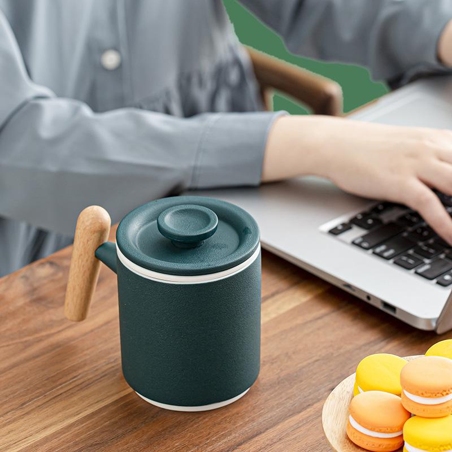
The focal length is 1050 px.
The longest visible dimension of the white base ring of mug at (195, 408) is 6.5 centimetres.
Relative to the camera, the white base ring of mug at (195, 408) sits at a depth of 66.2 centimetres.
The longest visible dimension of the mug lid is 8.6 centimetres.
